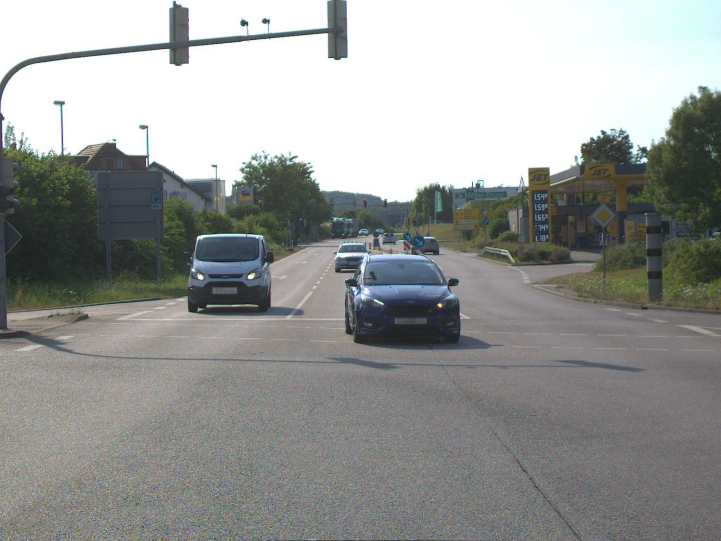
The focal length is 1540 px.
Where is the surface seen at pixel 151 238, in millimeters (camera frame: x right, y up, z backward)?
(-9116, 1375, -67183)

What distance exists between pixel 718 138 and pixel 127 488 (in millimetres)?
61014

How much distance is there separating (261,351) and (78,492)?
13486mm

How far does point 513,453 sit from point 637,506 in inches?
101

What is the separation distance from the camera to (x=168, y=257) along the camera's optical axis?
67.2 m

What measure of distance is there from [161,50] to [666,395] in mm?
16335

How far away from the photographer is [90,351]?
934 inches

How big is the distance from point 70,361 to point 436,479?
11.9 metres

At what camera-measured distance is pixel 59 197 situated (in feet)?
180

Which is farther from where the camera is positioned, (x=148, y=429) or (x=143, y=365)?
(x=143, y=365)

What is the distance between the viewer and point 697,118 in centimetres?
6805

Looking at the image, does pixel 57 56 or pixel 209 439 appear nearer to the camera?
pixel 209 439

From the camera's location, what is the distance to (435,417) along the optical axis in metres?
14.6

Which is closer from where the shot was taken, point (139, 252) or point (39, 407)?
point (39, 407)

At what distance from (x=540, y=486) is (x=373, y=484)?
1.13 metres

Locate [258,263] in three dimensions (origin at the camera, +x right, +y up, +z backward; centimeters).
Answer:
(-251, 16, -3811)

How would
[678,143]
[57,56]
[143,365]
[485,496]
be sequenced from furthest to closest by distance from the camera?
1. [678,143]
2. [57,56]
3. [143,365]
4. [485,496]

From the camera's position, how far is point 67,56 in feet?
100

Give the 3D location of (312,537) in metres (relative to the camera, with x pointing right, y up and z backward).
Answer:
(-0.27, -1.47, -8.55)

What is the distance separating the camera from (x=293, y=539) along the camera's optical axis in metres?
8.38

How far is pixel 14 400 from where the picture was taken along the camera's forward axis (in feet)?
52.9

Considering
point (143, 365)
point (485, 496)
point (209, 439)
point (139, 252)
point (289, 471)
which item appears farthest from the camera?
point (139, 252)

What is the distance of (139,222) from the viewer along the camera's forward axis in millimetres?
58074
